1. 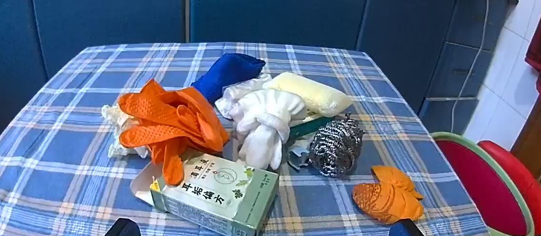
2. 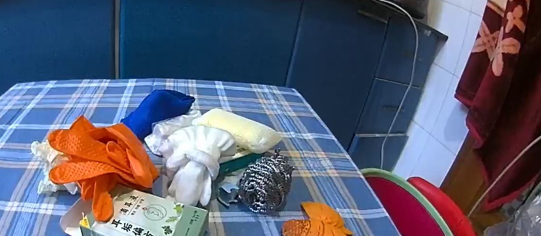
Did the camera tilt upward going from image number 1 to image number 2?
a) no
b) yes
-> b
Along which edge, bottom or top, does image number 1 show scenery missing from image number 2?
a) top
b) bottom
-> b
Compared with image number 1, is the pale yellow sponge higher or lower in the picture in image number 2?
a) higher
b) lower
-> b
